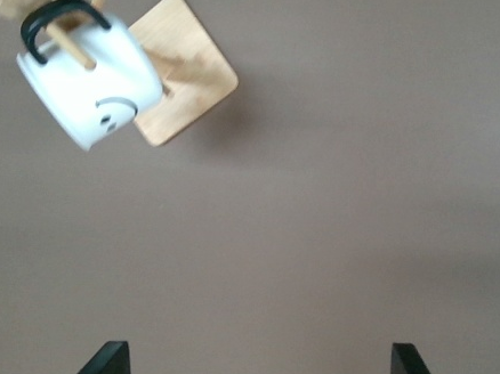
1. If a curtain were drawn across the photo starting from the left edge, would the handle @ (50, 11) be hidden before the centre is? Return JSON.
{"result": "yes"}
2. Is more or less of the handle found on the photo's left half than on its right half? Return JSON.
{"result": "more"}
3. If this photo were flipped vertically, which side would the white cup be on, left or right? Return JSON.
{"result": "left"}
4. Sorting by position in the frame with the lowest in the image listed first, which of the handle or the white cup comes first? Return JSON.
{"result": "the white cup"}
